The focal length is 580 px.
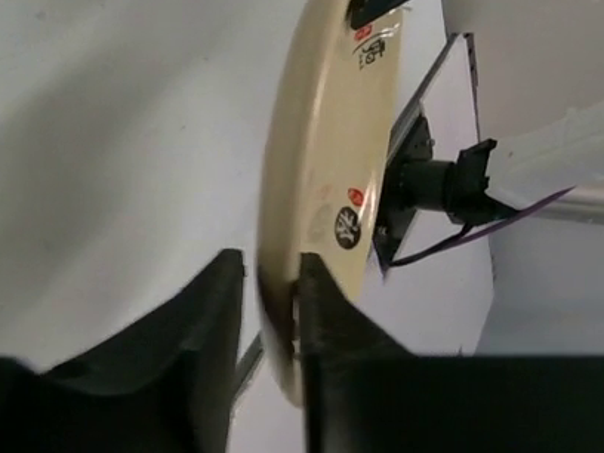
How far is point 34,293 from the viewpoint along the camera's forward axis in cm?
31.0

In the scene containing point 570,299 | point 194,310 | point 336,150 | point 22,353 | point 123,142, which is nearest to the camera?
point 194,310

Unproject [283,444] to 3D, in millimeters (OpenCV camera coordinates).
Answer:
(-18, 202, 549)

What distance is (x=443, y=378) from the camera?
0.03 meters

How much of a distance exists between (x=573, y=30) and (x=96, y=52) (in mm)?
705

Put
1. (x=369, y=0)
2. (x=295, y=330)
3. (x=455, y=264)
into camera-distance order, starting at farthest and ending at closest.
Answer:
(x=455, y=264)
(x=369, y=0)
(x=295, y=330)

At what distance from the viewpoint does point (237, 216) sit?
1.495ft

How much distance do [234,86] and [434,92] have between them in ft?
1.41

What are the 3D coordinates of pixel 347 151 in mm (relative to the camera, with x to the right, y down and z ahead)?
(18, -30, 232)

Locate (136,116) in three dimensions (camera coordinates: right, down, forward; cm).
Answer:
(-10.2, -6.8, 35.5)

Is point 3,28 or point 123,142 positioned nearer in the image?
point 3,28

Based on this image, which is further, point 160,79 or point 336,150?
point 160,79

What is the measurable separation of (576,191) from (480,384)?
1023mm

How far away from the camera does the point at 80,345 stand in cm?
34.2

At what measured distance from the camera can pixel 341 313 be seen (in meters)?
0.10

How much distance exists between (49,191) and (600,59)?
0.77 m

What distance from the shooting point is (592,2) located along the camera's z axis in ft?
2.49

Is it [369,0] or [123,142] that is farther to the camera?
[123,142]

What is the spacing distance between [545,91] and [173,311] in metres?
0.90

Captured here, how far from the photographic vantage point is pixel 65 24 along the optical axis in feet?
1.00

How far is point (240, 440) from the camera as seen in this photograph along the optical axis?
49.0 cm

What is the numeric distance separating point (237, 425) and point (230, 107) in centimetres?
25.8

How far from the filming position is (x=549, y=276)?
1188mm
